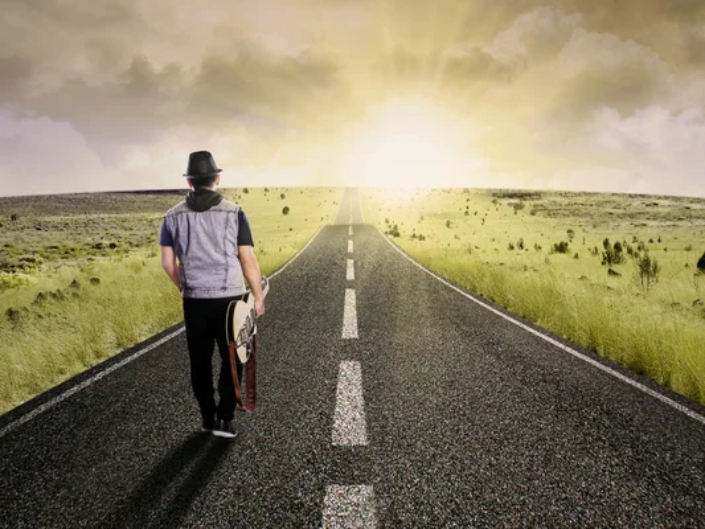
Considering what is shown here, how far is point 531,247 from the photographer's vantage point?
951 inches

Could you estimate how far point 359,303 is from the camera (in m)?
8.74

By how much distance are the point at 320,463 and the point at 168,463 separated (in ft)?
3.94

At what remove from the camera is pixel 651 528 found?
255cm

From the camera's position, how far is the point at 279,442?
3.42 metres

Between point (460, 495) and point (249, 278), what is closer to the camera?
point (460, 495)

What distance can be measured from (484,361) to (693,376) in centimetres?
234

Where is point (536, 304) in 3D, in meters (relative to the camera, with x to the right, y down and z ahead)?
(3.72, 0.82, 8.38)

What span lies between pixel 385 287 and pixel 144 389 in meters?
6.81

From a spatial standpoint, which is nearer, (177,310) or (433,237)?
(177,310)

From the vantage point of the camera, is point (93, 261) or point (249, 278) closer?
point (249, 278)

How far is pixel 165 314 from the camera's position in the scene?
7991mm

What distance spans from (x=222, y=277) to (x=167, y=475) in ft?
5.05

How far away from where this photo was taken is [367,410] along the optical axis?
3.96 meters

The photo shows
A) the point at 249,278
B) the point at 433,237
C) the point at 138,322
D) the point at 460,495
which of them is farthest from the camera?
the point at 433,237

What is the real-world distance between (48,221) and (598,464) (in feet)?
179

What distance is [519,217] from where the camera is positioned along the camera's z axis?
45547 millimetres

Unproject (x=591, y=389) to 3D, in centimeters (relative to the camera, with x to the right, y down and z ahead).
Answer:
(266, 139, 462)

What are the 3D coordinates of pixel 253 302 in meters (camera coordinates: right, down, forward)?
(-0.89, 0.34, 3.59)

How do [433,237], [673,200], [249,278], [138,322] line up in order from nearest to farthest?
[249,278] < [138,322] < [433,237] < [673,200]

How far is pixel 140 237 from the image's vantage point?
32539mm

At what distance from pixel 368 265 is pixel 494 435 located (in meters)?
10.8

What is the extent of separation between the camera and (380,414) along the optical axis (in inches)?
153
